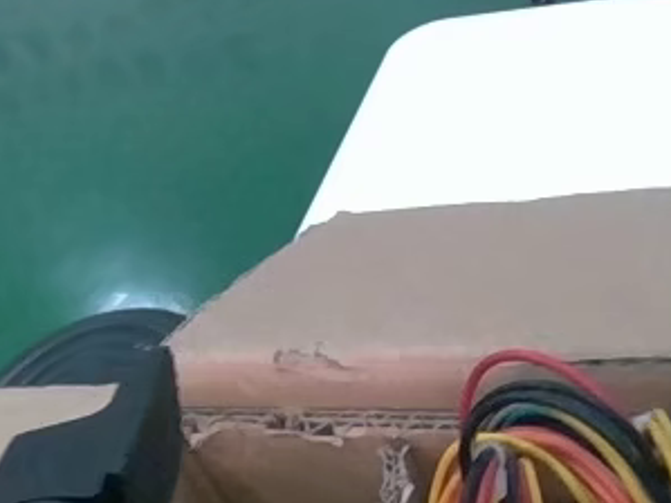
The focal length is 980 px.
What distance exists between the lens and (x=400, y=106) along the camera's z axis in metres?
0.815

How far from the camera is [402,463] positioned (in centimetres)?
22.4

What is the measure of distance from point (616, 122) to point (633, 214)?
0.475m

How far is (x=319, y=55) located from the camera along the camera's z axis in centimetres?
247.1

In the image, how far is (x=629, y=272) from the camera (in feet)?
0.749

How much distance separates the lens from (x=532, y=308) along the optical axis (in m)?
0.224

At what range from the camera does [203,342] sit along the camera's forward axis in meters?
0.246

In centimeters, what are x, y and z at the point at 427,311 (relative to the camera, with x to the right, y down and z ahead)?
(2.2, 1.5, 23.4)

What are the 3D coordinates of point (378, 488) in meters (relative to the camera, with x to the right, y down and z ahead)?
(0.011, 0.058, 0.235)

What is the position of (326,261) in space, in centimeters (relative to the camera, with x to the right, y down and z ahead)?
(-0.2, 0.3, 28.1)

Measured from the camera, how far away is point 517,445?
186mm

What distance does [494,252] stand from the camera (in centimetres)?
25.8

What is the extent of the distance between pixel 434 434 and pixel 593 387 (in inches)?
1.61

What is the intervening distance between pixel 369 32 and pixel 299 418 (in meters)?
2.315

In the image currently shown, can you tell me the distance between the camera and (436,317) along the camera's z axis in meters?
0.230

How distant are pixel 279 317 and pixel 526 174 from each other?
1.567 ft
